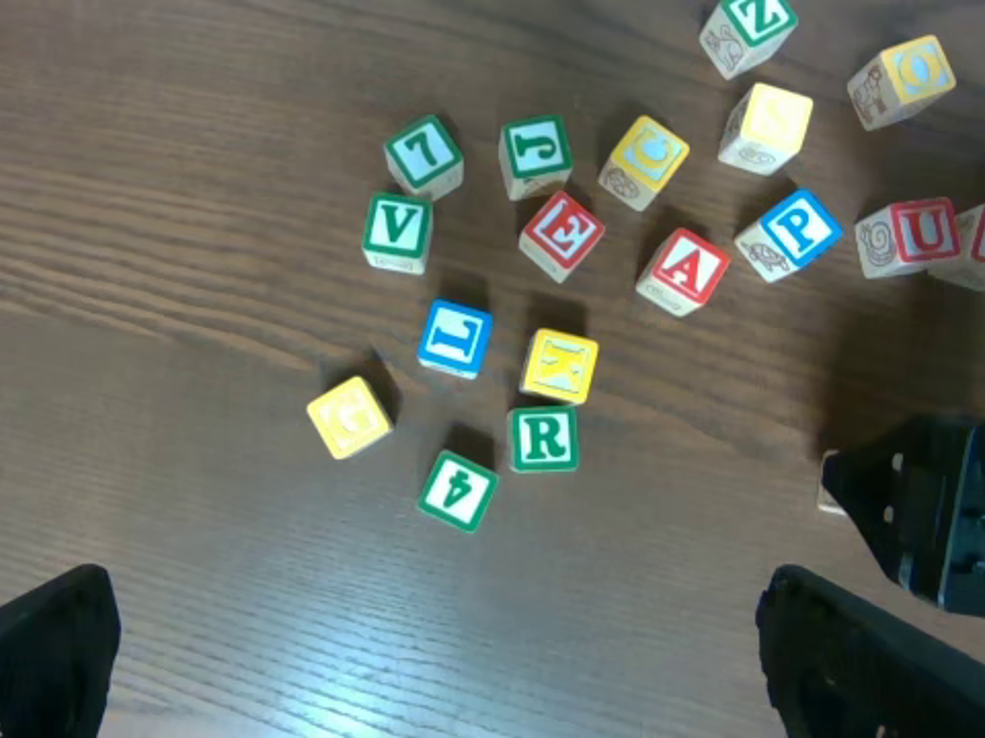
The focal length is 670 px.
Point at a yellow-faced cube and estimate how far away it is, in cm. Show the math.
Pixel: (347, 413)
Opposite edges: (320, 435), (377, 402)
Size in pixels = sqrt((377 - 320)^2 + (435 - 402)^2) = 66 px
Real size: about 3.1 cm
Depth = focal length * real size / size in pixels = 670 * 3.1 / 66 = 31.5 cm
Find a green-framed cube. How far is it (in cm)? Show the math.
Pixel: (397, 228)
Opposite edges: (367, 228), (429, 238)
Size in pixels = sqrt((429 - 367)^2 + (238 - 228)^2) = 63 px
Real size: about 3.1 cm
Depth = focal length * real size / size in pixels = 670 * 3.1 / 63 = 33.0 cm
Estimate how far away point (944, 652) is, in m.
0.068
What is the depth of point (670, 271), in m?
0.320
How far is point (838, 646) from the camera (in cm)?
7.8
